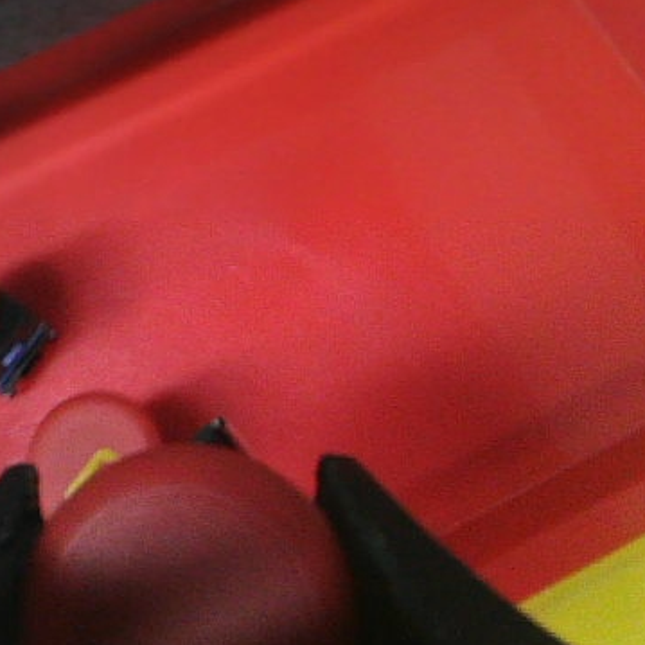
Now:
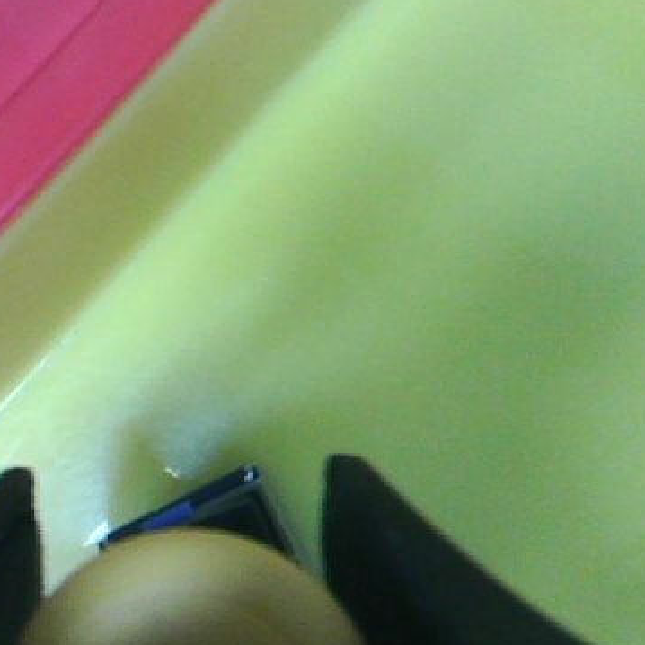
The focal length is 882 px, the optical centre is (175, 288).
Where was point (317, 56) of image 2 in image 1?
out of view
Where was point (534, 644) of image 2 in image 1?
on the gripper
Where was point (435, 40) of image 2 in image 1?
out of view
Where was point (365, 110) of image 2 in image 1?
out of view
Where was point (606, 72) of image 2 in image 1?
out of view
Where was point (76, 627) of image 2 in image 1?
moved
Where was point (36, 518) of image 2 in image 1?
on the gripper
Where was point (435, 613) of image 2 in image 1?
on the gripper
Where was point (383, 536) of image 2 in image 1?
on the gripper
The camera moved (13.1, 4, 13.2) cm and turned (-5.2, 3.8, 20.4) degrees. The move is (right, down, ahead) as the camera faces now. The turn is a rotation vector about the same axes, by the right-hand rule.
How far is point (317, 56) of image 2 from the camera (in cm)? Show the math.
Match in image 1: out of view, so can't triangulate
Depth by eye ≈ 17.4 cm
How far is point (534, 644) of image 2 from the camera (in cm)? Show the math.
Match in image 1: it moves with the camera, so can't triangulate
Depth by eye ≈ 7.3 cm
